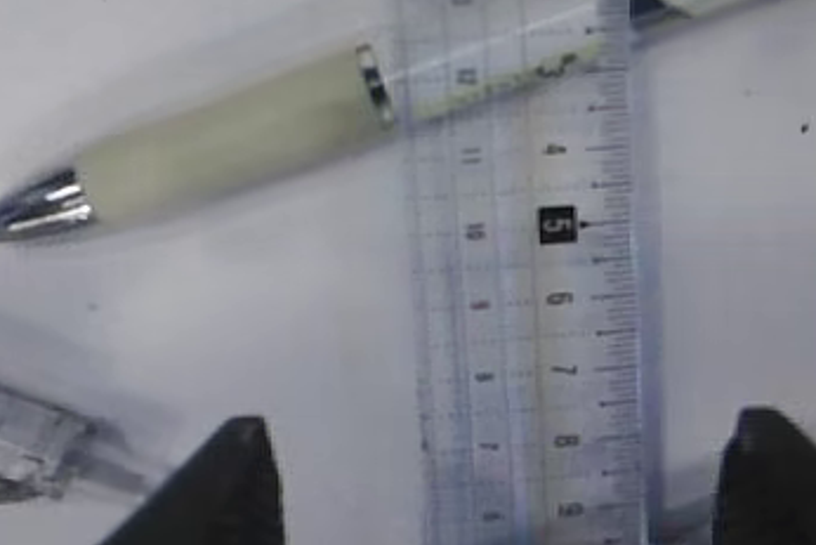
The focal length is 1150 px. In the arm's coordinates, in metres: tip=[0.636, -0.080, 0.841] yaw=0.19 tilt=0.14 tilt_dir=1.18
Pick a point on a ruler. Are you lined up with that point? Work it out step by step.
Ruler: pixel (531, 274)
Going straight down, the gripper lands at: (466, 291)
Error right in the picture ≈ 0.010 m
Error up in the picture ≈ 0.002 m
Picture right, in the arm's axes = (cos(yaw), sin(yaw)) = (cos(0.19), sin(0.19)) = (0.982, 0.189)
Picture up, in the arm's axes = (-sin(yaw), cos(yaw)) = (-0.189, 0.982)
Move = error right × picture right + error up × picture up = 0.010 × (0.982, 0.189) + 0.002 × (-0.189, 0.982) = (0.009, 0.004) m
Goal = tip + move = (0.636, -0.080) + (0.009, 0.004) = (0.645, -0.076) m
Distance to move = √(0.009² + 0.004²) = 0.010 m
Lined up (within 0.02 m)? 0.010 < 0.02, so yes
